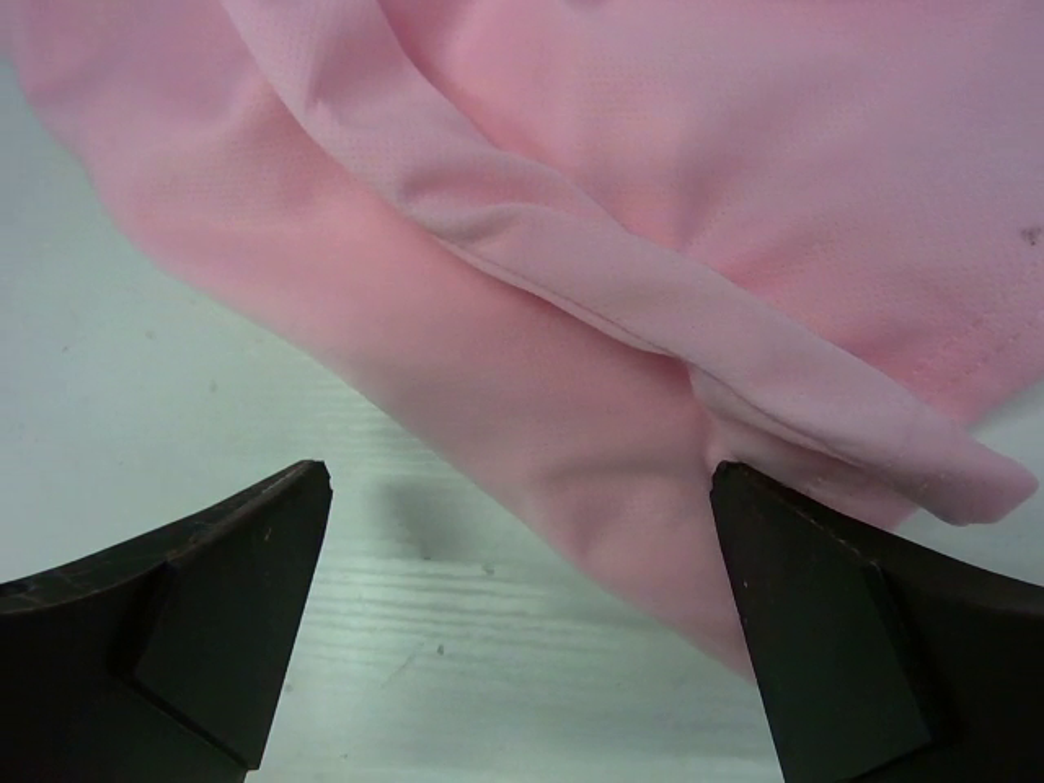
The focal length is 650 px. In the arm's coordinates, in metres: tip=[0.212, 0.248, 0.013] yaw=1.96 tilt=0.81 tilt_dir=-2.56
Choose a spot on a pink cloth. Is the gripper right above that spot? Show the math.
Pink cloth: pixel (622, 245)
Going straight down, the gripper lands at: (525, 470)
Gap right in the picture ≈ 0.024 m
Gap up in the picture ≈ 0.054 m
Picture right, in the arm's axes = (cos(yaw), sin(yaw)) = (cos(1.96), sin(1.96)) = (-0.379, 0.925)
Picture up, in the arm's axes = (-sin(yaw), cos(yaw)) = (-0.925, -0.379)
Move = gap right × picture right + gap up × picture up = 0.024 × (-0.379, 0.925) + 0.054 × (-0.925, -0.379) = (-0.059, 0.002) m
New position = tip + move = (0.212, 0.248) + (-0.059, 0.002) = (0.153, 0.250) m
Distance to move = √((-0.059)² + 0.002²) = 0.059 m
Lined up (within 0.02 m)? 0.059 ≥ 0.02, so no
